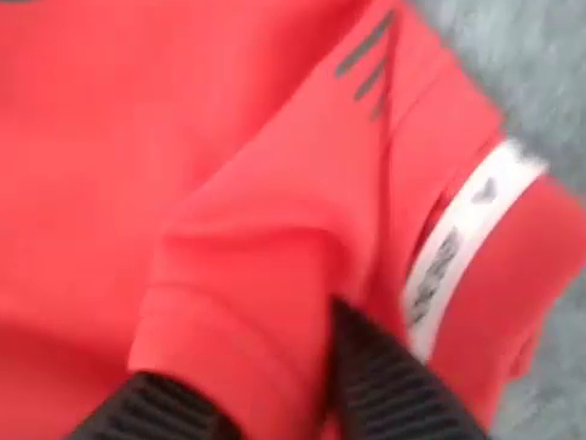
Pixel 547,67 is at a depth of 130 millimetres.
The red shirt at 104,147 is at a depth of 132 millimetres.
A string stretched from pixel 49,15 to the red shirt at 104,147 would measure 30 millimetres.
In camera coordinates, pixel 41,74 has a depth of 127 millimetres.
